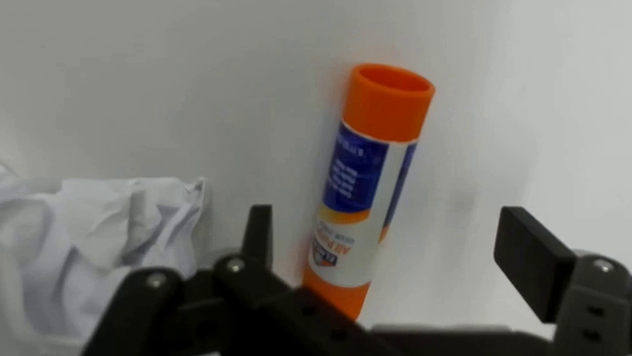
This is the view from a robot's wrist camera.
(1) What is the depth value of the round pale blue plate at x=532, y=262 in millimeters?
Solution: not visible
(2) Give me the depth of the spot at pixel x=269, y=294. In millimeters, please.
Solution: 100 mm
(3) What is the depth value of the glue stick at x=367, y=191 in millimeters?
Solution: 145 mm
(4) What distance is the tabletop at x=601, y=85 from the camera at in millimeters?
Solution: 171 mm
